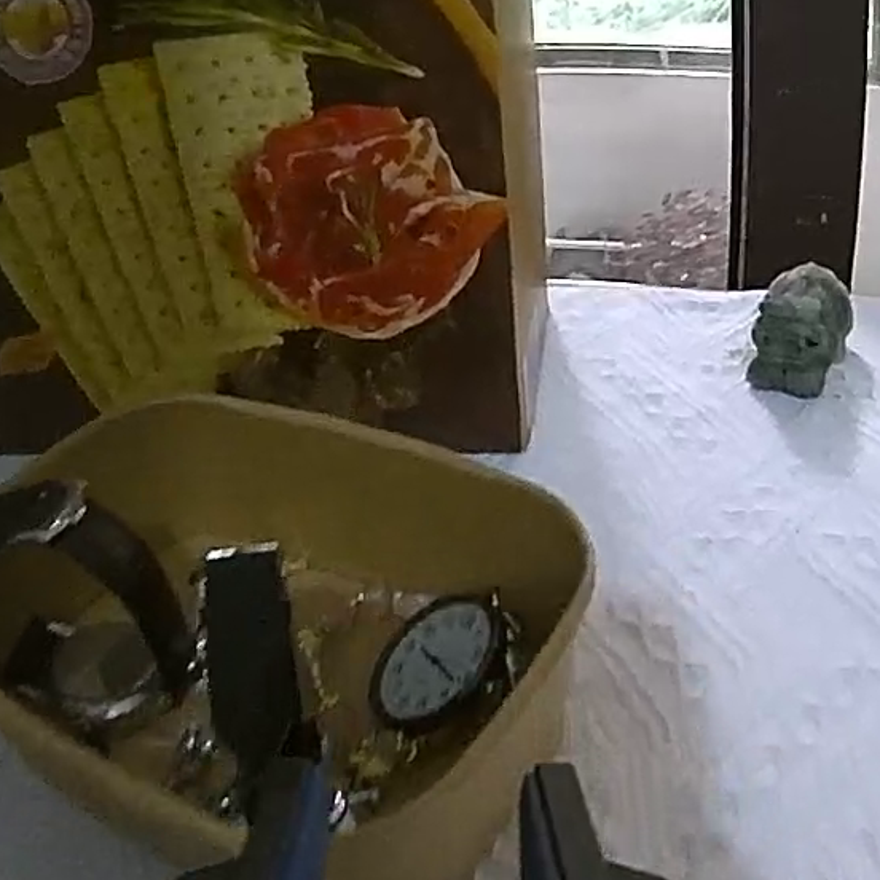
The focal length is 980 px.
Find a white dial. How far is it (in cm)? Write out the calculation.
Location: (431, 670)
Edge pixels: (382, 716), (491, 607)
Size in the image = sqrt((491 - 382)^2 + (716 - 607)^2) = 154 px
Actual size: about 3.9 cm
Distance = focal length * actual size / size in the image = 980 * 3.9 / 154 = 24.8 cm
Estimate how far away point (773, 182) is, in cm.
48.6
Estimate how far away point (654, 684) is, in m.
0.251
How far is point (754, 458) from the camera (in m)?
0.322
